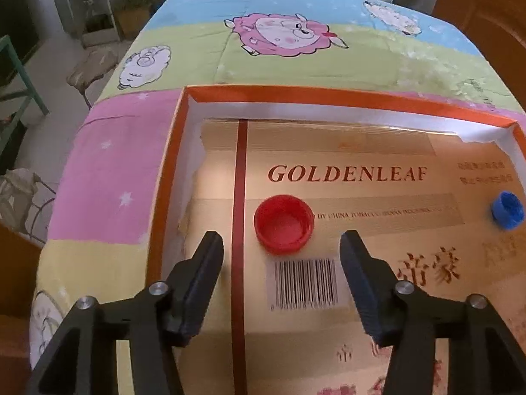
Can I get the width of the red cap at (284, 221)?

Roughly 3.1 cm.

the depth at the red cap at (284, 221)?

Approximately 14.0 cm.

